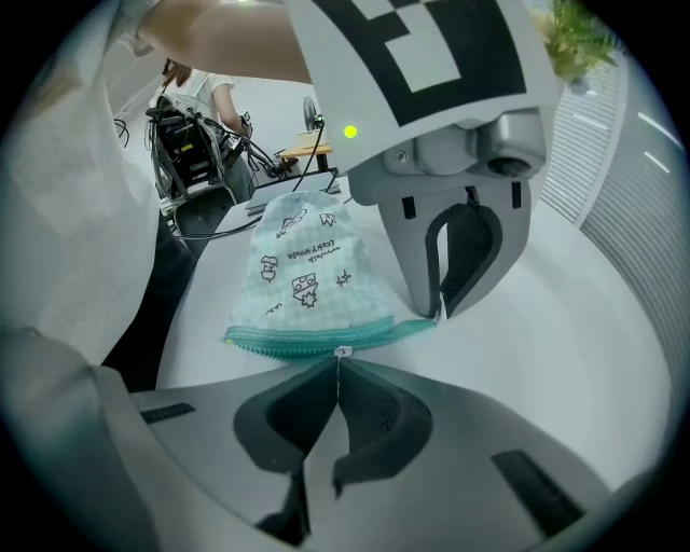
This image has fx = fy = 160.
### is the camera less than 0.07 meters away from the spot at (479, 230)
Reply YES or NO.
NO

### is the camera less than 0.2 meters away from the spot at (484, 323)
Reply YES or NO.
YES

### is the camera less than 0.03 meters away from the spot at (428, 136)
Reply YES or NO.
NO

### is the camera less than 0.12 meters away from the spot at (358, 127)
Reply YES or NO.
YES

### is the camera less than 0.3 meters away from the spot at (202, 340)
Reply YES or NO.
YES

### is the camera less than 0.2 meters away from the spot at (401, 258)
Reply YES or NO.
YES

